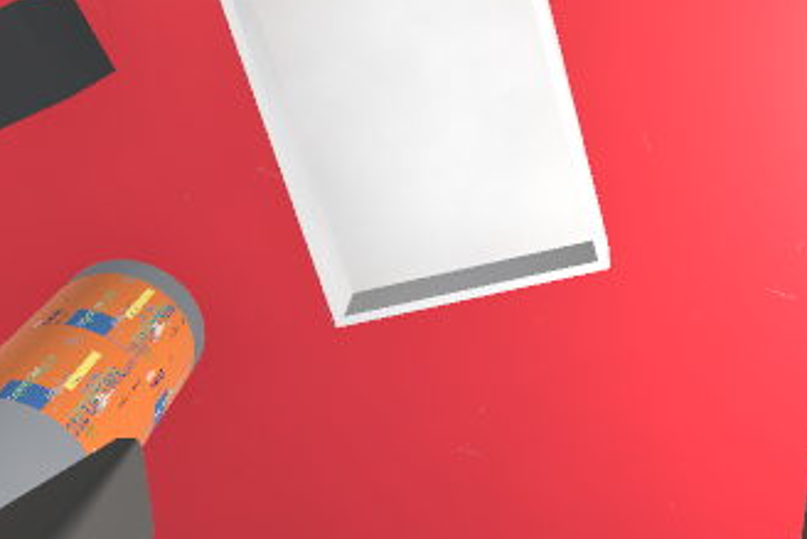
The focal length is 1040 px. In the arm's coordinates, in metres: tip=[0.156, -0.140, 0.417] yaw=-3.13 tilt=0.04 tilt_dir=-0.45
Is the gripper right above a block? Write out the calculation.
Block: at (8, 65)
Spot straight below the gripper: (538, 10)
Error right in the picture ≈ -0.199 m
Error up in the picture ≈ -0.018 m
Picture right, in the arm's axes = (cos(yaw), sin(yaw)) = (cos(-3.13), sin(-3.13)) = (-1.000, -0.012)
Picture up, in the arm's axes = (-sin(yaw), cos(yaw)) = (0.012, -1.000)
Move = error right * picture right + error up * picture up = -0.199 * (-1.000, -0.012) + (-0.018) * (0.012, -1.000) = (0.199, 0.020) m
Target = tip + move = (0.156, -0.140) + (0.199, 0.020) = (0.355, -0.120) m
Length of the move = sqrt(0.199^2 + 0.020^2) = 0.200 m
Lined up (within 0.02 m)? 0.200 >= 0.02, so no
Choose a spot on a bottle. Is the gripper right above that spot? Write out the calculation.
Bottle: at (50, 399)
Spot straight below the gripper: (538, 10)
Error right in the picture ≈ -0.168 m
Error up in the picture ≈ -0.122 m
Picture right, in the arm's axes = (cos(yaw), sin(yaw)) = (cos(-3.13), sin(-3.13)) = (-1.000, -0.012)
Picture up, in the arm's axes = (-sin(yaw), cos(yaw)) = (0.012, -1.000)
Move = error right * picture right + error up * picture up = -0.168 * (-1.000, -0.012) + (-0.122) * (0.012, -1.000) = (0.167, 0.124) m
Target = tip + move = (0.156, -0.140) + (0.167, 0.124) = (0.323, -0.016) m
Length of the move = sqrt(0.167^2 + 0.124^2) = 0.208 m
Lined up (within 0.02 m)? 0.208 >= 0.02, so no
